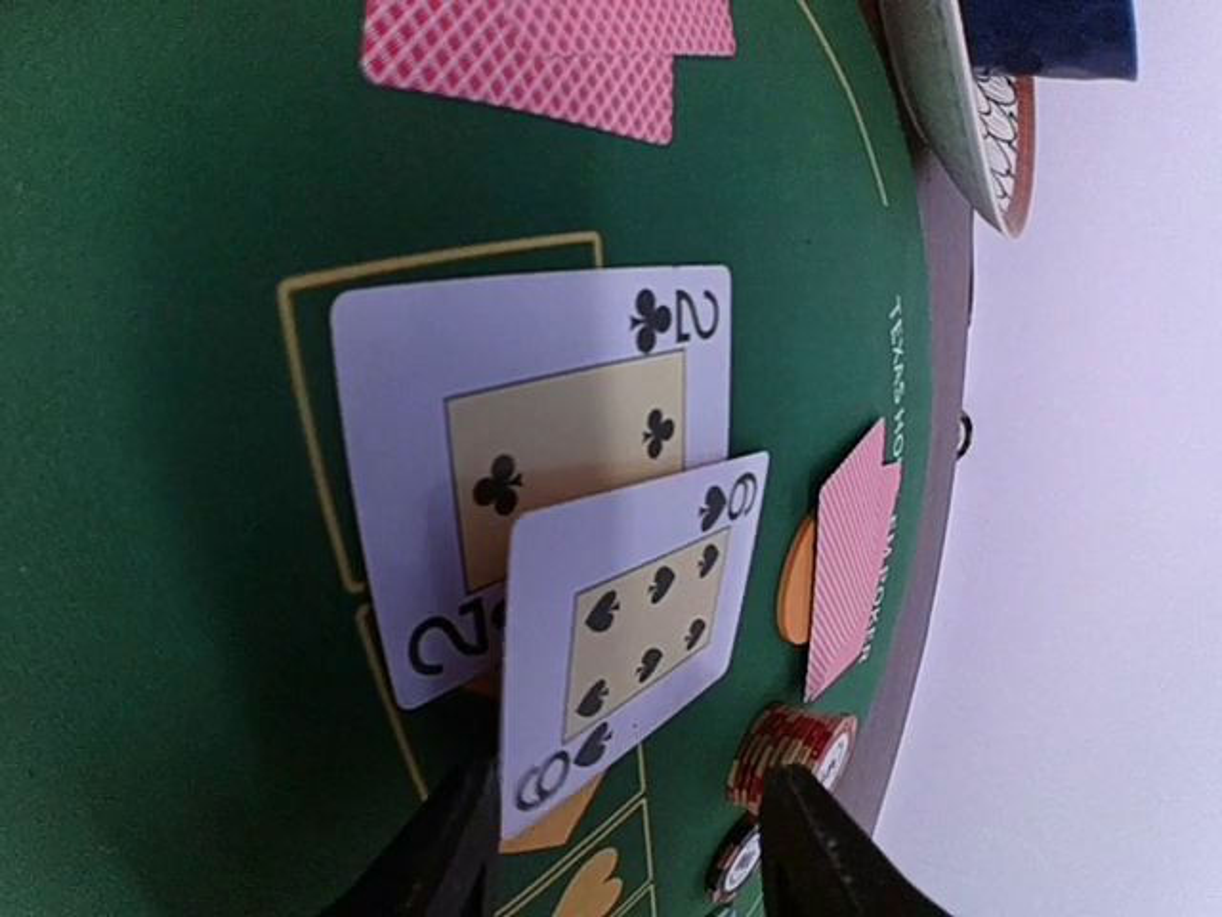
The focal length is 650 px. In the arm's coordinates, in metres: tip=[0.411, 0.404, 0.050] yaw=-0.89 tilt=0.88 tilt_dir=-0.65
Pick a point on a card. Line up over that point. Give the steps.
Card: pixel (503, 396)
Spot straight below the gripper: (531, 743)
Offset right in the picture ~ 0.001 m
Offset up in the picture ~ 0.061 m
Picture right, in the arm's axes = (cos(yaw), sin(yaw)) = (cos(-0.89), sin(-0.89)) = (0.629, -0.777)
Picture up, in the arm's axes = (-sin(yaw), cos(yaw)) = (0.777, 0.629)
Move = offset right * picture right + offset up * picture up = 0.001 * (0.629, -0.777) + 0.061 * (0.777, 0.629) = (0.048, 0.038) m
Goal = tip + move = (0.411, 0.404) + (0.048, 0.038) = (0.459, 0.442) m
Distance to move = sqrt(0.048**2 + 0.038**2) = 0.061 m
Lined up to begin with (within 0.02 m)? 0.061 >= 0.02, so no
